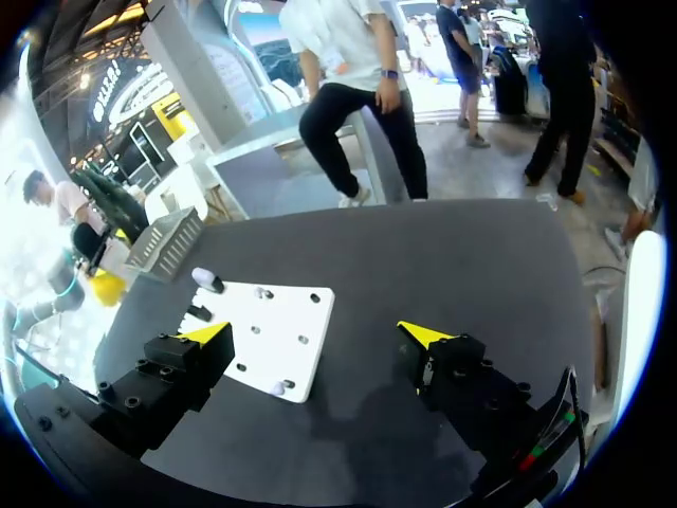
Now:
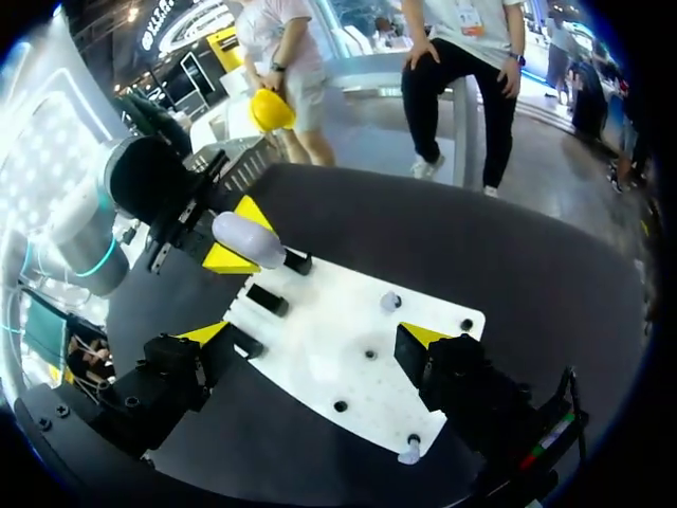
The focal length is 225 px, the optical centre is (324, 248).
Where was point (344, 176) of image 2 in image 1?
[249, 225]
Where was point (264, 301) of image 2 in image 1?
[199, 313]
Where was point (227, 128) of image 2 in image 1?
[177, 199]
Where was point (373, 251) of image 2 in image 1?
[263, 269]
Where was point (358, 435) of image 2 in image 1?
[260, 389]
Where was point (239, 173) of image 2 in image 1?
[182, 236]
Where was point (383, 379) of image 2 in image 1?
[268, 344]
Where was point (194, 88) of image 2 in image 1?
[144, 159]
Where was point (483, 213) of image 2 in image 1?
[340, 221]
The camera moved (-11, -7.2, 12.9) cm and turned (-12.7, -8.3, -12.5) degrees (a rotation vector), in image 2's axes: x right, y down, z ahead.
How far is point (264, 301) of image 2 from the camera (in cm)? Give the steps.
In image 1: (199, 313)
Lens distortion: too large to triangulate
Depth by eye ≈ 25.4 cm
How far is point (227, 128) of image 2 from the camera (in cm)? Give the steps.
In image 1: (177, 199)
Lens distortion: too large to triangulate
Depth by eye ≈ 133.3 cm
